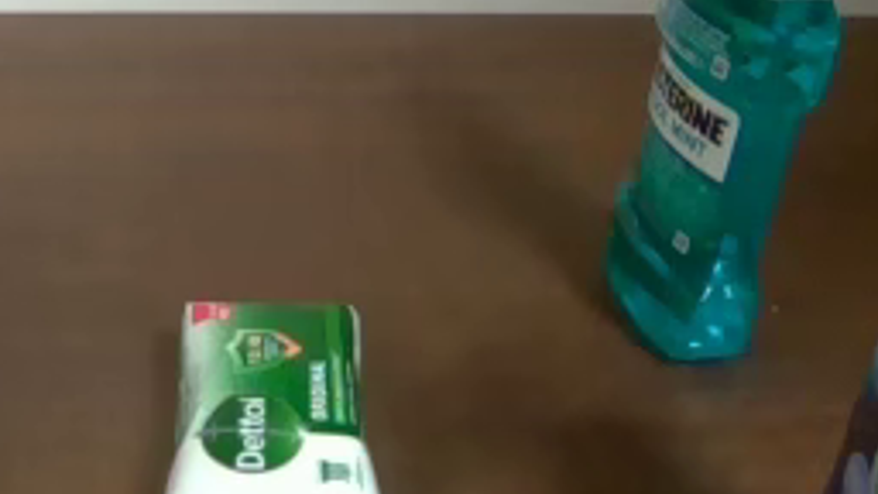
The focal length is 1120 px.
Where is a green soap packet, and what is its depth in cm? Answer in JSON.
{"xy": [269, 481], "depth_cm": 28.9}
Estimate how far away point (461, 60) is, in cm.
59.2
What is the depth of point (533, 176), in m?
0.486
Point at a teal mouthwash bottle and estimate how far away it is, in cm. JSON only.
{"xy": [749, 15], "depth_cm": 32.8}
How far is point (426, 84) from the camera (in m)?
0.565
